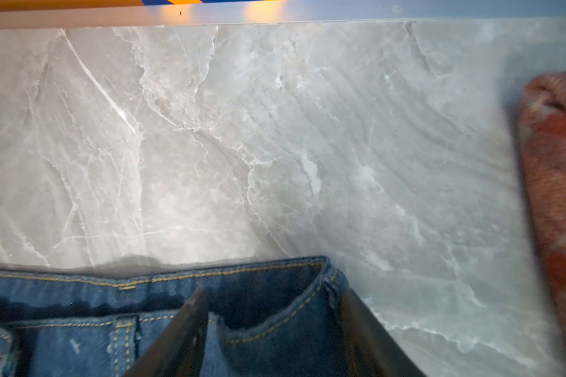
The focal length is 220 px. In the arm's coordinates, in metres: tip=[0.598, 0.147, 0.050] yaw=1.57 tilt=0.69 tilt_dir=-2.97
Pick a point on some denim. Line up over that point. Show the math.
Denim: at (58, 324)
Spot straight below the gripper: (278, 283)
Offset right in the image ~ -0.123 m
Offset up in the image ~ -0.021 m
Image right, in the arm's axes = (cos(yaw), sin(yaw)) = (cos(1.57), sin(1.57)) = (0.001, 1.000)
Image up, in the arm's axes = (-sin(yaw), cos(yaw)) = (-1.000, 0.001)
Move = offset right * image right + offset up * image up = -0.123 * (0.001, 1.000) + (-0.021) * (-1.000, 0.001) = (0.021, -0.123) m
Goal = tip + move = (0.598, 0.147) + (0.021, -0.123) = (0.619, 0.024) m
Length of the move = sqrt(0.021**2 + (-0.123)**2) = 0.125 m
Lined up already (within 0.02 m)? 0.125 >= 0.02, so no
